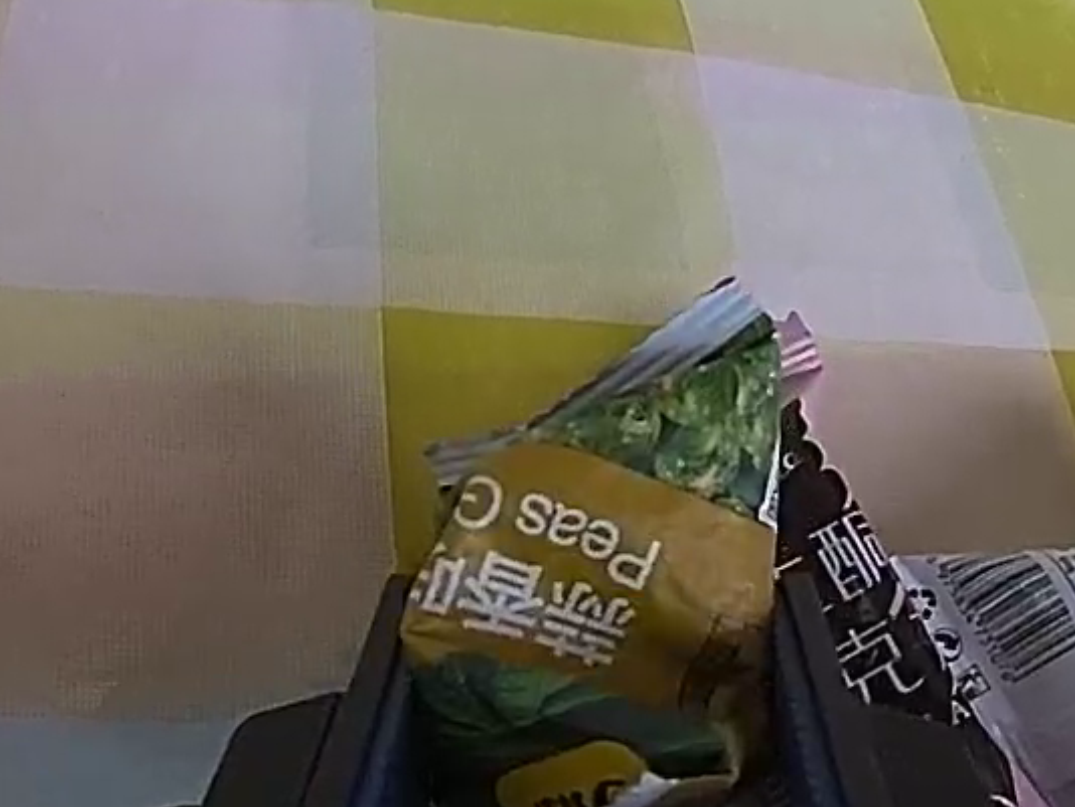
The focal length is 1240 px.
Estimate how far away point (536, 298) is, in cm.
17.4
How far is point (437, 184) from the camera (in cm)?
17.9
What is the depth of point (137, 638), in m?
0.130
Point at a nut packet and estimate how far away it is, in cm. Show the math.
Location: (590, 592)
Edge pixels: (415, 580), (769, 597)
Size in the image = √((769 − 415)² + (597 − 580)²) = 354 px
Actual size ≈ 3.1 cm
Distance from the camera = focal length × actual size ÷ size in the image = 1240 × 3.1 ÷ 354 = 10.9 cm
